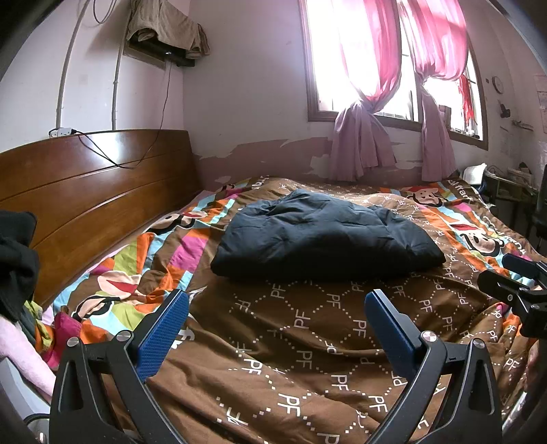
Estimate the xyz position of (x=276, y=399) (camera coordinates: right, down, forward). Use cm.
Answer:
(0.2, 18.9, 17.8)

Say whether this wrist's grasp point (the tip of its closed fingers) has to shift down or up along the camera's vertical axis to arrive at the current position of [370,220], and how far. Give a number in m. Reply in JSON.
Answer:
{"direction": "up", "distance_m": 0.058}

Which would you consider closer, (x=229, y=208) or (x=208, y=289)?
(x=208, y=289)

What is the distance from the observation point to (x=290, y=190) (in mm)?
1066

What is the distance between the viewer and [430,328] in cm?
29.4

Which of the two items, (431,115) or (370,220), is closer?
(370,220)

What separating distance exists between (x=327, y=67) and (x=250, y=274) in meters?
1.469

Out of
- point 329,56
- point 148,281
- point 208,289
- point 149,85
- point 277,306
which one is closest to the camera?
point 277,306

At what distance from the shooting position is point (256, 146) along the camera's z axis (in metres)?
1.370

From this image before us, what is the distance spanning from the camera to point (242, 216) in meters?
0.487

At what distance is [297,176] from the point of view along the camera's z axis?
142.1 centimetres

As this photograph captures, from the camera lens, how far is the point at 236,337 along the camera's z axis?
31.1 cm

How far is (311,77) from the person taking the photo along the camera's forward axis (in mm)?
1130

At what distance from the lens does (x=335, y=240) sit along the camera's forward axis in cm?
38.7

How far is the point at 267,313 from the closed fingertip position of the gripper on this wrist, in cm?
23.5

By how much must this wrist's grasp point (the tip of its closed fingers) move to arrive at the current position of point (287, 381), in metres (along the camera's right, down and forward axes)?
(0.017, 0.155, 0.084)

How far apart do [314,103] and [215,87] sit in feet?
2.340

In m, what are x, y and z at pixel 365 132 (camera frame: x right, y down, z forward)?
(0.596, -0.647, 1.172)

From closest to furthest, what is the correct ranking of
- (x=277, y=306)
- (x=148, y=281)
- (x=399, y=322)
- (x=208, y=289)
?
(x=399, y=322)
(x=277, y=306)
(x=208, y=289)
(x=148, y=281)

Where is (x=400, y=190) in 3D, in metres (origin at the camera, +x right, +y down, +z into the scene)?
(0.844, -0.271, 1.202)

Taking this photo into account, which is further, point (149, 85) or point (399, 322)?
point (149, 85)

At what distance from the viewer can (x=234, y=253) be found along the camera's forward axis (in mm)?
380

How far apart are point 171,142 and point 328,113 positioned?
103.6 cm

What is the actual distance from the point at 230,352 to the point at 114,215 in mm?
754

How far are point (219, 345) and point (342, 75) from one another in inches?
63.08

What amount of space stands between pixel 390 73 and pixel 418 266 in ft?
4.549

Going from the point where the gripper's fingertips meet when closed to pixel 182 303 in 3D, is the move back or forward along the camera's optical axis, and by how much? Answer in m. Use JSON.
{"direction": "back", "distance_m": 0.029}
